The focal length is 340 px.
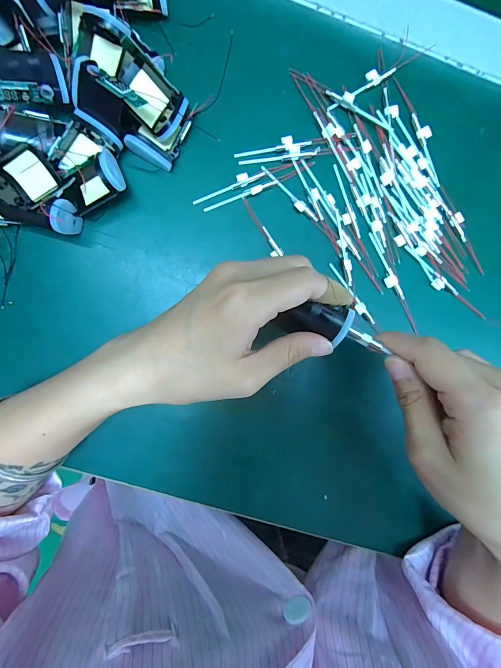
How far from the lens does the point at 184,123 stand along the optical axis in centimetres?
25.6

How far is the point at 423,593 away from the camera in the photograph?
0.254 m

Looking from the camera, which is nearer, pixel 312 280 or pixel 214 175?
pixel 312 280

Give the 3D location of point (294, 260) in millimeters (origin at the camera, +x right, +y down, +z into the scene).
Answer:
(24, -40, 189)

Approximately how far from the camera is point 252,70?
0.881 ft

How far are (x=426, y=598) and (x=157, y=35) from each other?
0.456 metres

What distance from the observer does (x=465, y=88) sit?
0.290 metres

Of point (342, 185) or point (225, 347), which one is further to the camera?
point (342, 185)

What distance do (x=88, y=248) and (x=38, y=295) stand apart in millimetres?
52

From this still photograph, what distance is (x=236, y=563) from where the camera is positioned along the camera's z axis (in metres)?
0.287

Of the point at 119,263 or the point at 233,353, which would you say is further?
the point at 119,263

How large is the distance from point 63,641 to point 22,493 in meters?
0.094

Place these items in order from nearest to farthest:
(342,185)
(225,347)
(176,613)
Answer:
(225,347) → (176,613) → (342,185)

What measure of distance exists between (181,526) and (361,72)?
42.7cm

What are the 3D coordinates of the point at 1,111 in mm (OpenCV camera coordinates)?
(-168, -150, 232)

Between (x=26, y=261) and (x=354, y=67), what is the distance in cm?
29.4

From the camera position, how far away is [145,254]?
26.6 cm

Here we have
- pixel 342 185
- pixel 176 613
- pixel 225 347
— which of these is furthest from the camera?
pixel 342 185

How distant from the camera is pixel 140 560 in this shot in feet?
0.963

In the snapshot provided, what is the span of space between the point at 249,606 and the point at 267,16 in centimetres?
43.5

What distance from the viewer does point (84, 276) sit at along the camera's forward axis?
0.867 feet

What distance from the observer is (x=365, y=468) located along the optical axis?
0.298 meters

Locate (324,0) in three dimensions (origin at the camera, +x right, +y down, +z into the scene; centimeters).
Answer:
(5.7, -25.7, 26.6)
